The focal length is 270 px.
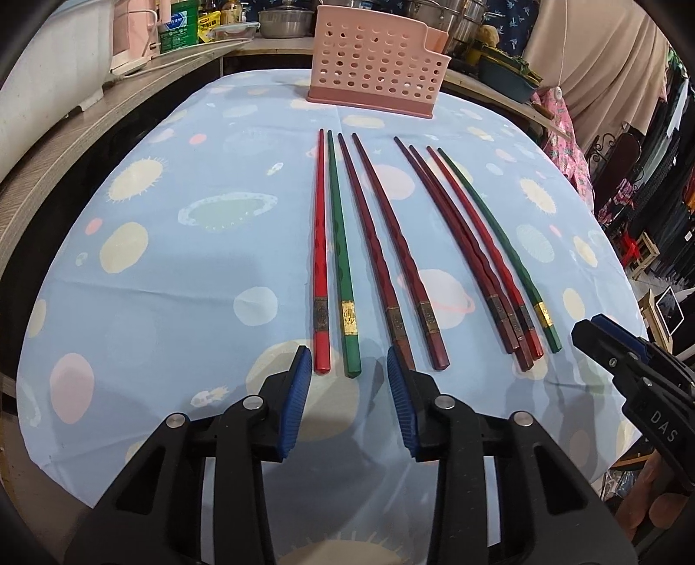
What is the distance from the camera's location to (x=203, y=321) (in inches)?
5.03

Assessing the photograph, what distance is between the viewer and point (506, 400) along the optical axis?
0.13 meters

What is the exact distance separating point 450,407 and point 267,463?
0.08 m

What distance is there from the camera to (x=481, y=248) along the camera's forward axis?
19.0 centimetres

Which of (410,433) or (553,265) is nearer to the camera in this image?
(410,433)

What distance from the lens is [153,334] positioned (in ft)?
0.39

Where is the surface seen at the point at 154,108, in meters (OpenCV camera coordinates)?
(-0.275, -0.245, 0.243)

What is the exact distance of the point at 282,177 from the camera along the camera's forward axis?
0.651 feet

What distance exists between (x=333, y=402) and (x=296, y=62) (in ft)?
2.33

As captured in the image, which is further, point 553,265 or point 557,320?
point 553,265

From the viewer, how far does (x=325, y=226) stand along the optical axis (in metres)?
0.17

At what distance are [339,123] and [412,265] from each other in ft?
0.68

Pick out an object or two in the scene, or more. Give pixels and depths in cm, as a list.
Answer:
- pink perforated utensil holder (375, 65): 26.0 cm
- blue patterned tablecloth (152, 304): 12.6 cm

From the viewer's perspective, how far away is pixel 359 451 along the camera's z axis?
0.346ft

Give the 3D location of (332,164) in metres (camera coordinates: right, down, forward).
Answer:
(-0.013, -0.102, 0.215)

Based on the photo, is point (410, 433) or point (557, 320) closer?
point (410, 433)

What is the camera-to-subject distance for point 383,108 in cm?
31.1
